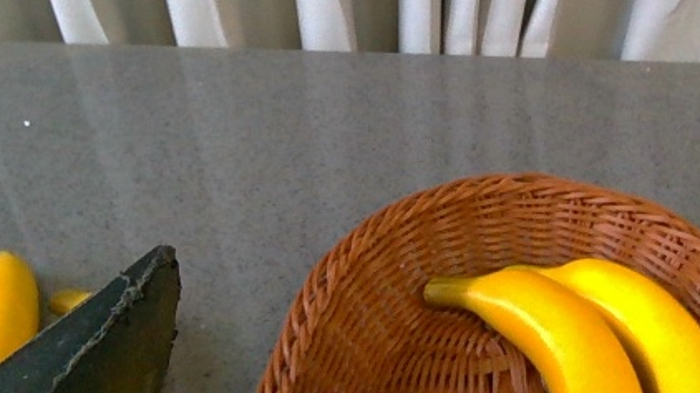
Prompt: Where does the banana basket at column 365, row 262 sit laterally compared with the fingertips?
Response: 2.6 cm to the left

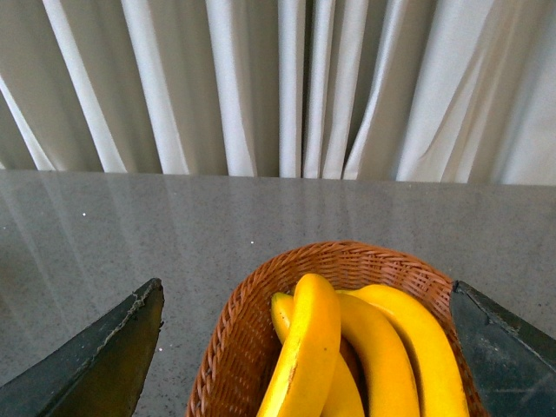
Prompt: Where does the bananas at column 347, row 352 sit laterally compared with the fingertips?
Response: 5.5 cm to the right

